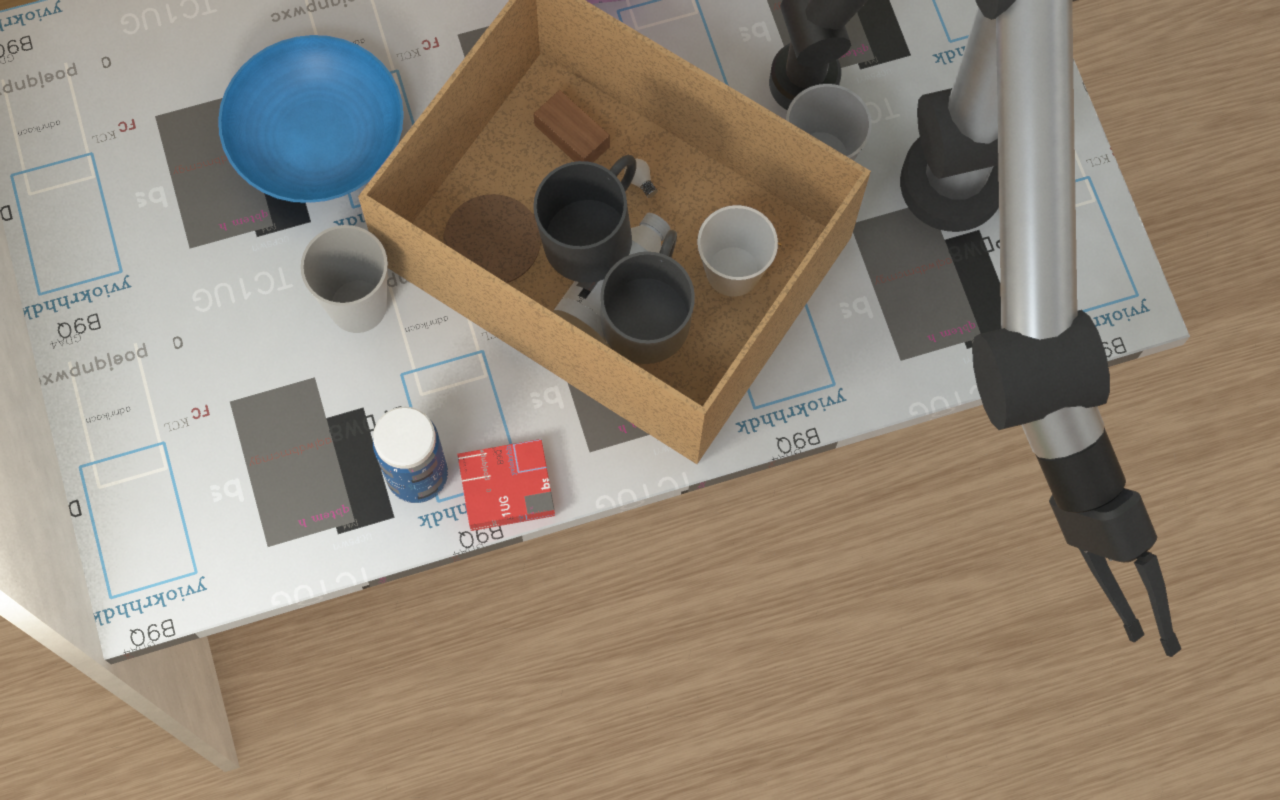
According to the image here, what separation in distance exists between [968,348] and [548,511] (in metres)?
0.471

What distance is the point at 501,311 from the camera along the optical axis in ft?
6.487

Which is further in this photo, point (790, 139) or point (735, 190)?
point (735, 190)

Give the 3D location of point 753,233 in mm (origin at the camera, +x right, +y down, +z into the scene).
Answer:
(117, -172, 2061)

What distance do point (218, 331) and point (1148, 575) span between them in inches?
38.07

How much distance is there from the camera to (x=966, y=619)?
2735mm

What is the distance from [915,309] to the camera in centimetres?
208.5

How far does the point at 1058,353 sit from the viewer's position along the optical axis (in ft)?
5.487

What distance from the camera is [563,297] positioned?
2029mm

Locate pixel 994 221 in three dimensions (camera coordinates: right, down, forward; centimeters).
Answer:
(37.7, -19.0, 211.7)

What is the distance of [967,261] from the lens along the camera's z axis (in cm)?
210.3

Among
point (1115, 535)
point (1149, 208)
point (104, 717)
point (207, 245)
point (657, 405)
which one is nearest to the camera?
point (1115, 535)

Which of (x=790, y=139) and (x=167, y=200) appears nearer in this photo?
(x=790, y=139)

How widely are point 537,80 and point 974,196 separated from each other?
19.11 inches

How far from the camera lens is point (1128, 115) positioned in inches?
117.04

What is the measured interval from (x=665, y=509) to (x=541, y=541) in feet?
0.585

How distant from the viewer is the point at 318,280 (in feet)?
6.635

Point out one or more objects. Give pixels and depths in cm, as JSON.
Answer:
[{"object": "jar", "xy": [410, 454], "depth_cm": 188.7}, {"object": "bulb", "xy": [643, 178], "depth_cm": 210.0}]
